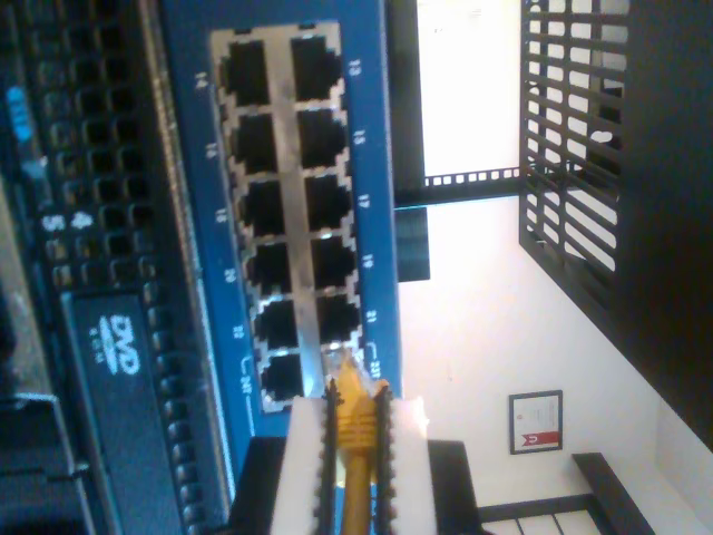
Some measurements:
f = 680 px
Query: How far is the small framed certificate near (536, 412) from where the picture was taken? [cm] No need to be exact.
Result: 379 centimeters
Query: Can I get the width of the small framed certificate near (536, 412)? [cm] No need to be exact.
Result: 29 centimeters
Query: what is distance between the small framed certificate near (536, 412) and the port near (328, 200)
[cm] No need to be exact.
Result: 386 centimeters
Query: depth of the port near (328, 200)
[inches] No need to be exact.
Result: 6 inches
